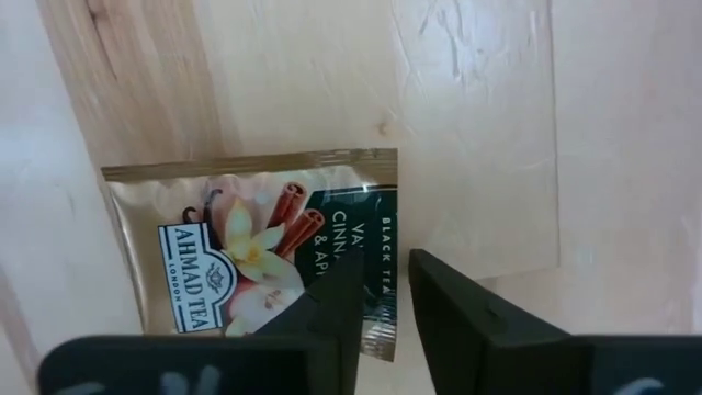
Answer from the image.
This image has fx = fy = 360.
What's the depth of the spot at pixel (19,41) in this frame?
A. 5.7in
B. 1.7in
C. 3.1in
C. 3.1in
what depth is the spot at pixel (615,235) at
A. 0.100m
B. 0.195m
A. 0.100m
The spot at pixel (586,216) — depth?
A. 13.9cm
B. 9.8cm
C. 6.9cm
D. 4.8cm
B. 9.8cm
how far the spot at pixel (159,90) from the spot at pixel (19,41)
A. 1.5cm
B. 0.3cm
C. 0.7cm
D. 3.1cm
D. 3.1cm
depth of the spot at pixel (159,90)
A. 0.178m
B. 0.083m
B. 0.083m
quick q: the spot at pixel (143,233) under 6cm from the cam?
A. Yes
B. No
B. No
